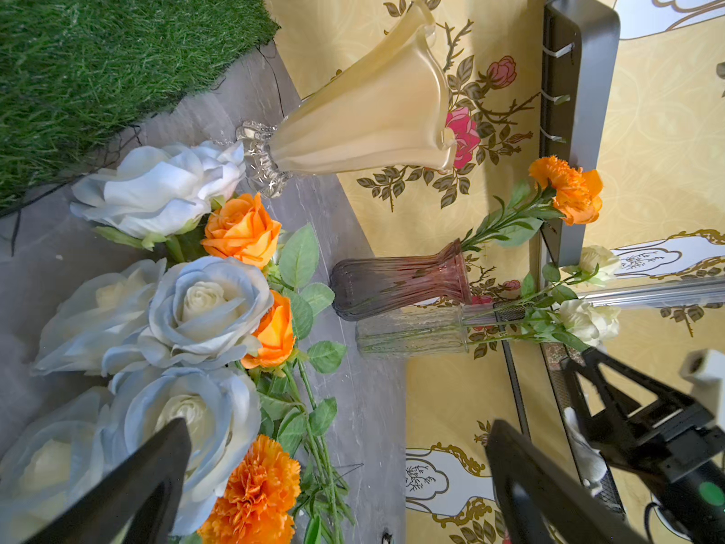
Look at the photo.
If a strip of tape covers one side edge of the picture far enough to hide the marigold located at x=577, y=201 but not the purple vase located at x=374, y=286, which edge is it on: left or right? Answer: right
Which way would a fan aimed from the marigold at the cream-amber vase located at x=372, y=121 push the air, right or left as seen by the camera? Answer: left
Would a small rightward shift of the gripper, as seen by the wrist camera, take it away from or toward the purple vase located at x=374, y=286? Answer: toward
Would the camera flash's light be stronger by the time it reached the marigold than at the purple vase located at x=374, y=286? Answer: yes
